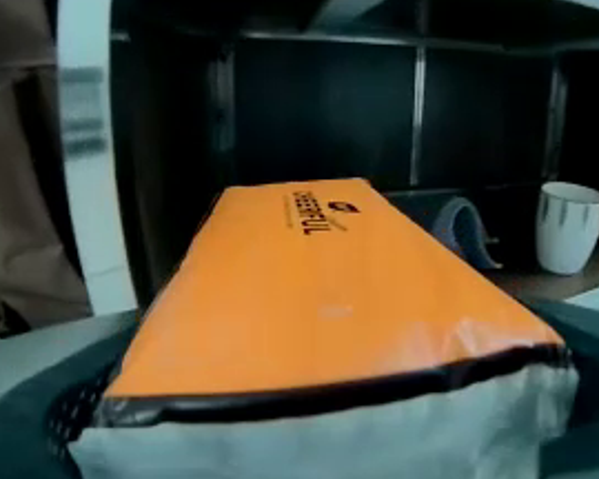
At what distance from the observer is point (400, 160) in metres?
0.595

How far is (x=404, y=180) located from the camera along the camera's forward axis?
61.4cm

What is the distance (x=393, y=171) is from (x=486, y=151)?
20.8 centimetres

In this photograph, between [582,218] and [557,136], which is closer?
[582,218]

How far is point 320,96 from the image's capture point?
530 mm

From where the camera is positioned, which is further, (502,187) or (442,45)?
(502,187)

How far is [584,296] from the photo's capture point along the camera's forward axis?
28.2cm

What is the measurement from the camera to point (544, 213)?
31.4 centimetres

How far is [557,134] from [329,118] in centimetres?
51.4

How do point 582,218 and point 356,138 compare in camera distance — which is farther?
point 356,138

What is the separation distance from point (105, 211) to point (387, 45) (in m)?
0.519

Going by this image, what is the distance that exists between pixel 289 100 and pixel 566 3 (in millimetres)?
439

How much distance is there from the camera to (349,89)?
52.7cm

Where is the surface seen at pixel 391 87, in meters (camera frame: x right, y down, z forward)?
(0.160, -0.262, 0.528)

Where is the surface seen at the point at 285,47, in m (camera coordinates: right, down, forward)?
(-0.031, -0.309, 0.488)

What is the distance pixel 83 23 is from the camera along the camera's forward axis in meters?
0.122

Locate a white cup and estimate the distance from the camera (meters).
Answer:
[569,227], 0.291 meters

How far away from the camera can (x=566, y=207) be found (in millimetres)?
285
